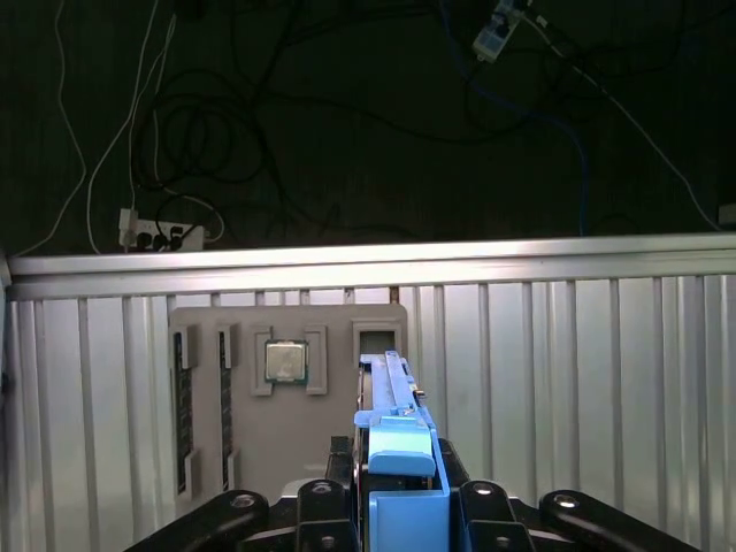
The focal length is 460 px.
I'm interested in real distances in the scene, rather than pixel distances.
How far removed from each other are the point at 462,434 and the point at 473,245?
0.561 feet

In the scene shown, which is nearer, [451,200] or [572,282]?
[572,282]

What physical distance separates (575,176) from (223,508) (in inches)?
53.39

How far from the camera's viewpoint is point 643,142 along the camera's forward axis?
4.134 feet

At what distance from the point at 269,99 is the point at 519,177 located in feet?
2.36

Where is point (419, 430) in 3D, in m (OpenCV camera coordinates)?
(0.015, 0.043, 0.131)

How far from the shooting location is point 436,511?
4.49 inches

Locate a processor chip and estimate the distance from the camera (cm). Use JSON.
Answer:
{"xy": [285, 362], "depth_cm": 38.6}

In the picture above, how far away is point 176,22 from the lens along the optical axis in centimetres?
123.0

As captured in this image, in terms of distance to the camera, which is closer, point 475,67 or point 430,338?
point 430,338

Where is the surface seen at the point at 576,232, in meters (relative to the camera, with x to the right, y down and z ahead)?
(0.584, -0.137, 1.268)

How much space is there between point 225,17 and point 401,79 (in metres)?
0.51

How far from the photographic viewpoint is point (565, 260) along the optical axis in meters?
0.41

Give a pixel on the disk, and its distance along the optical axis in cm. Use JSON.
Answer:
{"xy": [388, 392], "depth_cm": 17.1}

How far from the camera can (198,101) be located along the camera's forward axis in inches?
48.68

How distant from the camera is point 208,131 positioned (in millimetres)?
1239

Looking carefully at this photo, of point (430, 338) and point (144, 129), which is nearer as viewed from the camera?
point (430, 338)

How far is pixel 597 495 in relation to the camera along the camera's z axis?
416 millimetres

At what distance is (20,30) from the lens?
4.050 ft

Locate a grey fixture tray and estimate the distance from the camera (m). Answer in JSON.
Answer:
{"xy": [289, 437], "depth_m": 0.398}
